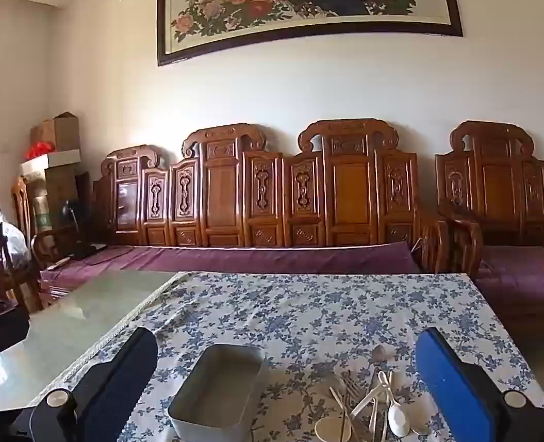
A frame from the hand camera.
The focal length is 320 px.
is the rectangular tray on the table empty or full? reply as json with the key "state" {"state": "empty"}
What's the z-distance of the armchair at x=531, y=267 from the camera? Roughly 96 cm.
How far away from the viewer does pixel x=540, y=237 sit? Roughly 121 cm.
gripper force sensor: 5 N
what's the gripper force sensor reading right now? the gripper force sensor reads 5 N.
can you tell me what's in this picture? a gripper is held over a table with a blue and white floral cloth, a grey rectangular tray and a bunch of utensils, with carved seating and a framed picture behind it.
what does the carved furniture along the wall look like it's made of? dark, polished wood
